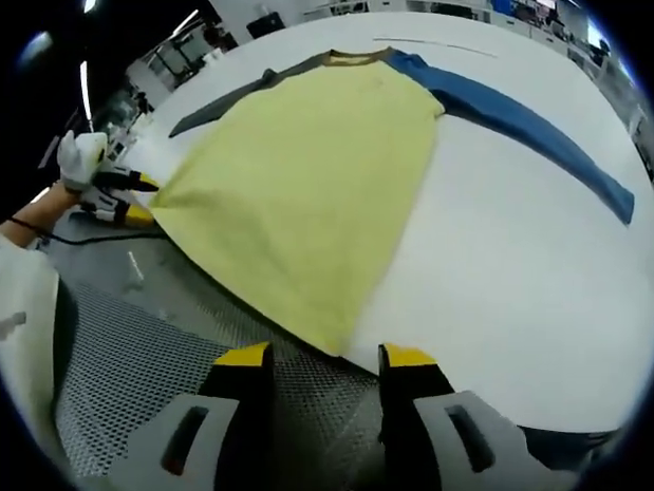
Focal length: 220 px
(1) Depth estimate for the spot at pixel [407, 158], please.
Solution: 0.169 metres
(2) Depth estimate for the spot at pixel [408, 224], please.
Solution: 0.152 metres
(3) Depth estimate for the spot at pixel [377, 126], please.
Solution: 0.190 metres
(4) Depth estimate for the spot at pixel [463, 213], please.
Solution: 0.142 metres
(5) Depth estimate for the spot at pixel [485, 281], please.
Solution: 0.119 metres
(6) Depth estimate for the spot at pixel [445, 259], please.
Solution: 0.134 metres
